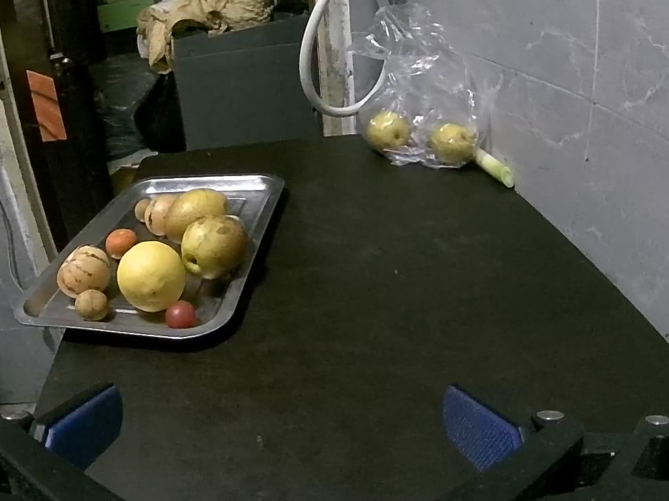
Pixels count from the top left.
> Say which is more distant from the camera: the fruit at 152,278 or the plastic bag at 422,109.
Given the fruit at 152,278 and the plastic bag at 422,109, the farther one from the lens is the plastic bag.
> For a two-finger grasp, how wide is the fruit at 152,278, in centimeters? Round it.
In reality, the fruit at 152,278 is 5 cm wide.
> How far from the camera would you say the tray at 123,319 is, in centimeters? Round it.
The camera is separated from the tray at 123,319 by 40 cm.
